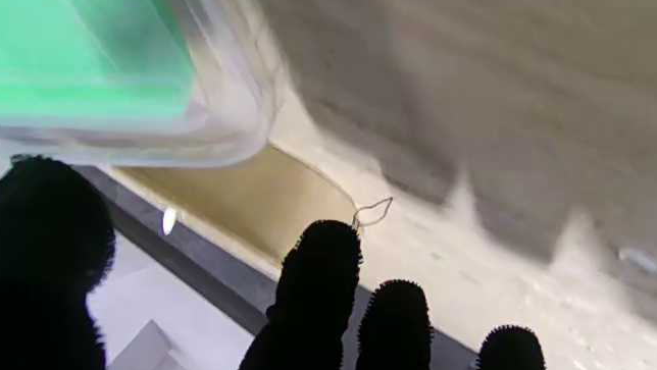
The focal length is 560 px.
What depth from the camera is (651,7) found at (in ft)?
0.225

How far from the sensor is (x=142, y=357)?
54.5cm

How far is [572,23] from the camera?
7.8 centimetres

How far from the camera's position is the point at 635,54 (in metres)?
0.076

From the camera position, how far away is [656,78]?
0.256 ft

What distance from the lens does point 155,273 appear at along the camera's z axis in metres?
0.588
